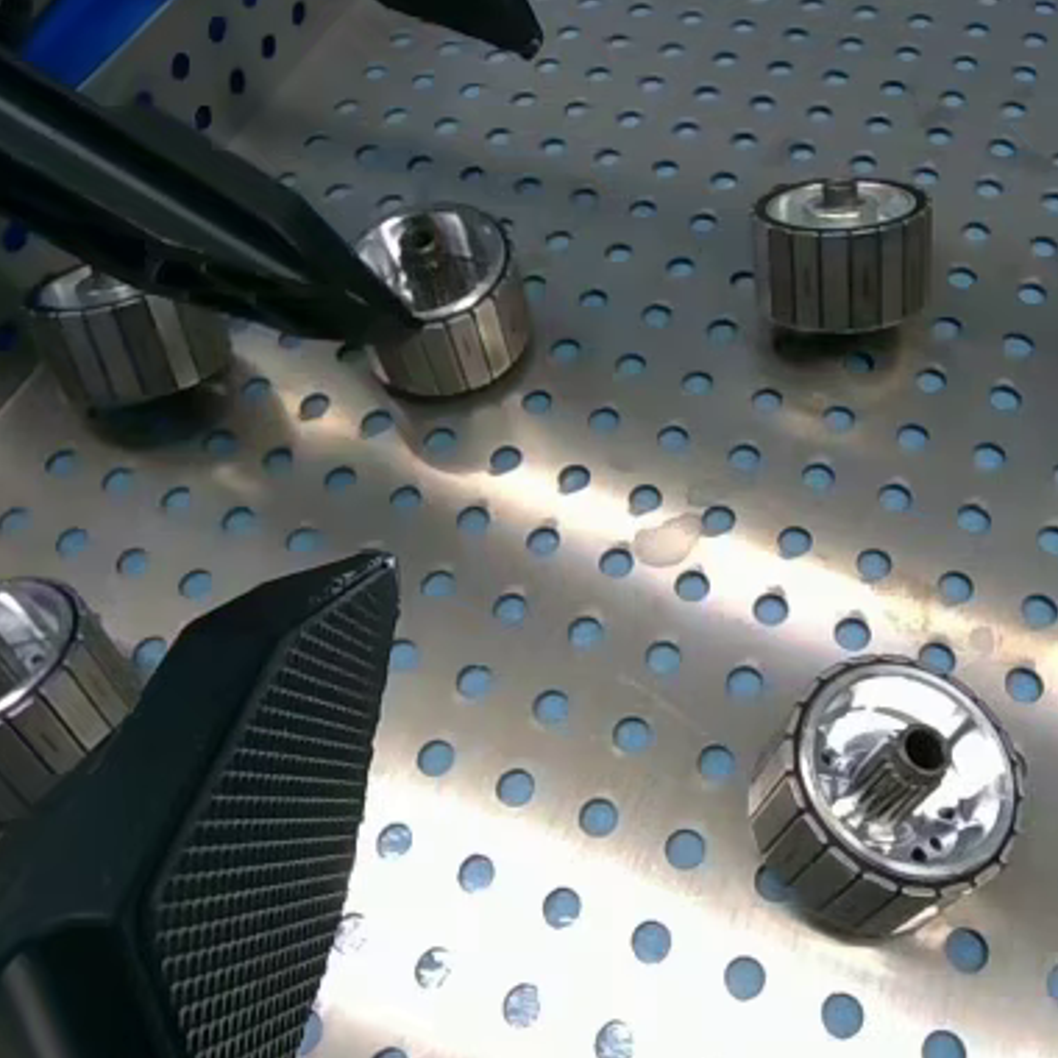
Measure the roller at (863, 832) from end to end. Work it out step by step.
Actual span ~ 4.3 cm
Edge pixels: (804, 912), (968, 694)
Span in the image = sqrt((968 - 804)**2 + (912 - 694)**2) = 273 px
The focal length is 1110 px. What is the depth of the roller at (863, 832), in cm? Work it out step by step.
Distance = focal length * actual span / span in the image = 1110 * 4.3 / 273 = 17.5 cm
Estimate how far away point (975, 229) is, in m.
0.275
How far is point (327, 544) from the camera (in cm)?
22.9
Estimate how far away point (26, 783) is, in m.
0.184
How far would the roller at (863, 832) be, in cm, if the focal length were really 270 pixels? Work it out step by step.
Distance = focal length * actual span / span in the image = 270 * 4.3 / 273 = 4.3 cm
